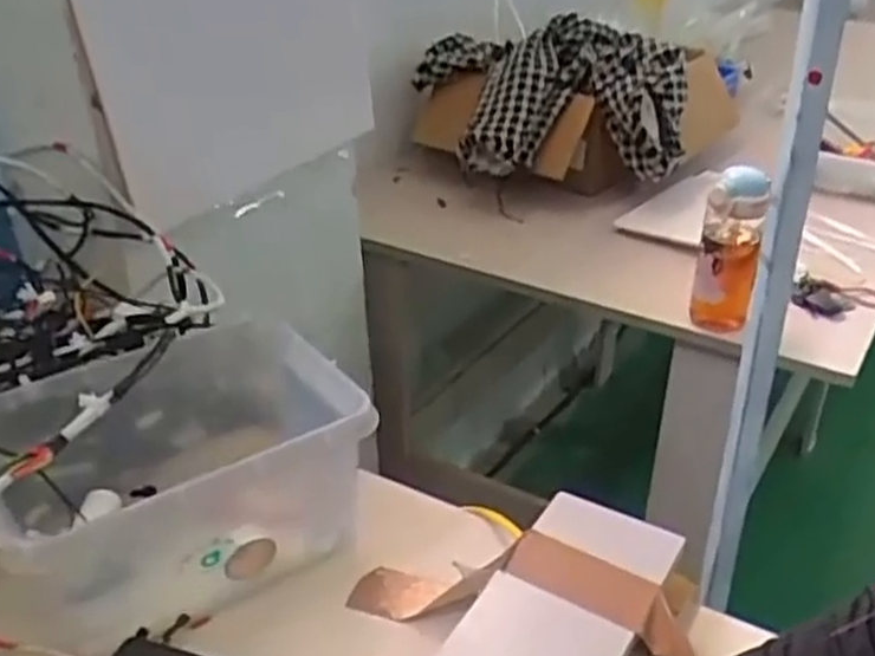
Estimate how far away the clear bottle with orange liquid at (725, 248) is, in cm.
111.8
